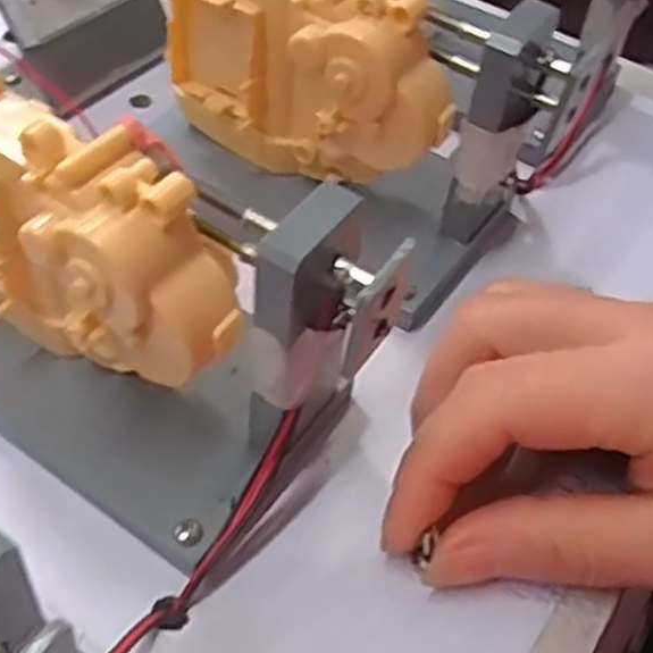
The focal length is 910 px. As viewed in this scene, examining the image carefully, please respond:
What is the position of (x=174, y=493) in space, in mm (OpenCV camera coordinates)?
(-39, 42, 234)

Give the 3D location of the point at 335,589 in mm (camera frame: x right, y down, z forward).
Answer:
(2, 63, 224)

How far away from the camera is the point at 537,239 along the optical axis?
311 mm

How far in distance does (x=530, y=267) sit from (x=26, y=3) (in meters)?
0.192

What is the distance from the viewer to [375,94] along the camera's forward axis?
0.824ft

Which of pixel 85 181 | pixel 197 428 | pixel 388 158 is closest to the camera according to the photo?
pixel 85 181

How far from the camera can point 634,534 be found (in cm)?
21.4

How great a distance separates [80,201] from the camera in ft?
0.637

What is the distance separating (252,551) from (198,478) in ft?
0.076

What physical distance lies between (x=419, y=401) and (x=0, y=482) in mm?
110

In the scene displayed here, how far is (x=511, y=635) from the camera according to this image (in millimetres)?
222

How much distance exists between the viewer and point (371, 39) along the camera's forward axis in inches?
9.64

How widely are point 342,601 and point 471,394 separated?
0.192 ft

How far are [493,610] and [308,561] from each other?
0.046 meters

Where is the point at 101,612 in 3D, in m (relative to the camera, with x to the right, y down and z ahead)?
(-0.053, 0.067, 0.218)

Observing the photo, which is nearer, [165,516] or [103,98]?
[165,516]

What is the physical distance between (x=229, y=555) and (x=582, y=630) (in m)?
0.087

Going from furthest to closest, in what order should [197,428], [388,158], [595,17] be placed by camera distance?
[595,17] > [388,158] > [197,428]

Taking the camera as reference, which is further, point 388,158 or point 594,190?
point 594,190

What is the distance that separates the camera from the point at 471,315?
23.1 centimetres

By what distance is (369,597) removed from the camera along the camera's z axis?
224mm

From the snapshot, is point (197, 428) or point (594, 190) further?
point (594, 190)

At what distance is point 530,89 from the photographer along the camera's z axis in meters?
0.258
